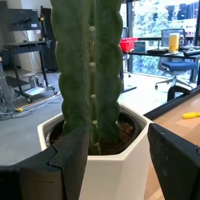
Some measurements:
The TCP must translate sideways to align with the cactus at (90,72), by 2 cm to the left.
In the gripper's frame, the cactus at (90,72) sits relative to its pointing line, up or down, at 2 cm up.
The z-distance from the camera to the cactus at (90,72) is 17 cm.
